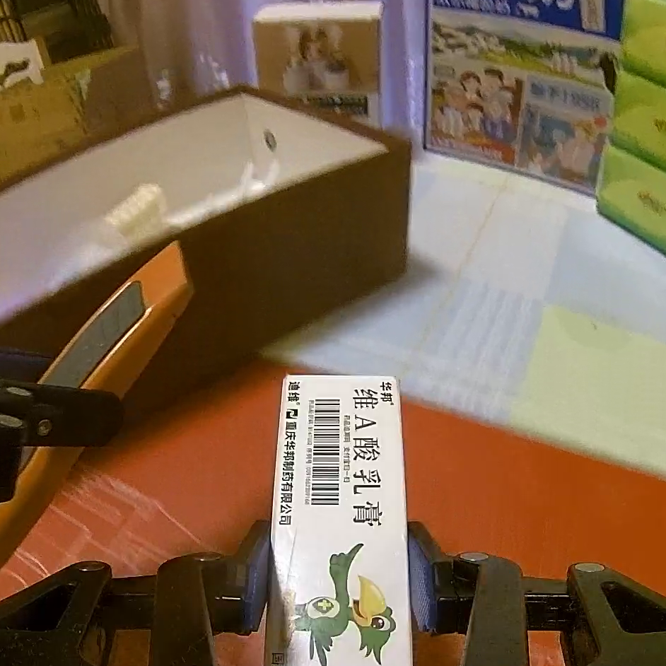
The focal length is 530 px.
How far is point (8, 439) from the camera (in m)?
0.11
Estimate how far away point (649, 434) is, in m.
0.31
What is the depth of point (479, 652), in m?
0.07
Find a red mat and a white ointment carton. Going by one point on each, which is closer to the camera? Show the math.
Red mat: at (586, 517), depth ≈ 27.4 cm
White ointment carton: at (342, 511), depth ≈ 13.2 cm
Compare the depths: 13.2 < 27.4
Closer to the camera: white ointment carton
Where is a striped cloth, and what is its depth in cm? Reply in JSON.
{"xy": [586, 314], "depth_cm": 38.4}
